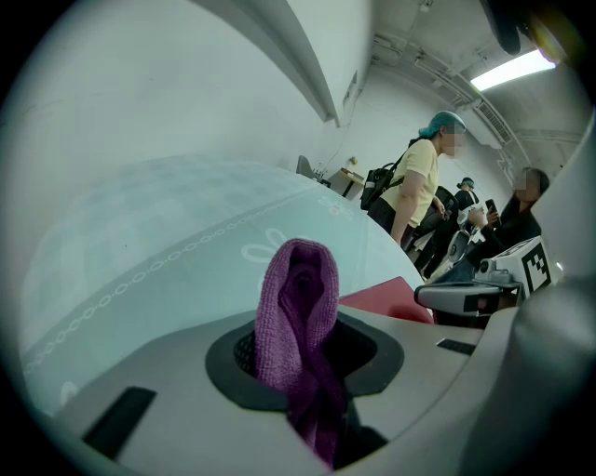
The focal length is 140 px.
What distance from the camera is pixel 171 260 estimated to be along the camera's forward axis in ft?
0.49

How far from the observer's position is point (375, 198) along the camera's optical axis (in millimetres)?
784

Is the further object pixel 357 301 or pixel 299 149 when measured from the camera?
pixel 299 149

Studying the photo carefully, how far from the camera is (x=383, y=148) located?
2.09 meters

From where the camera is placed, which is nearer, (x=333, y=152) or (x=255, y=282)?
(x=255, y=282)

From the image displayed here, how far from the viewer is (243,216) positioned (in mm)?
273

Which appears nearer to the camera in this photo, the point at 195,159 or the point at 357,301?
the point at 357,301

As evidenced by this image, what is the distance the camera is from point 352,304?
0.478ft

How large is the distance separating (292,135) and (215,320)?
1441 mm

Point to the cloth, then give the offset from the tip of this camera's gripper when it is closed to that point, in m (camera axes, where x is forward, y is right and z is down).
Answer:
(295, 308), offset (-0.028, -0.010, -0.008)

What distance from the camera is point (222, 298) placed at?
14.4cm

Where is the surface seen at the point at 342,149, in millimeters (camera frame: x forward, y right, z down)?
(2335, 803, -1631)

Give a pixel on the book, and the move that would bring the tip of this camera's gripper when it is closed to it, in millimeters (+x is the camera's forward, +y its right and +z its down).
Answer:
(386, 292), offset (69, 120, 29)

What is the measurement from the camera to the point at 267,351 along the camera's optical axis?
58 mm

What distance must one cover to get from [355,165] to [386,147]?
0.67 m

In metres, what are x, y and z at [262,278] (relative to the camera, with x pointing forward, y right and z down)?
(0.186, -0.051, 0.058)

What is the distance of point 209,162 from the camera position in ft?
1.43

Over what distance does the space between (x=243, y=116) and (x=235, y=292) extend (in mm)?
824

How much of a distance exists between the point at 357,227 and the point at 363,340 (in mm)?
428
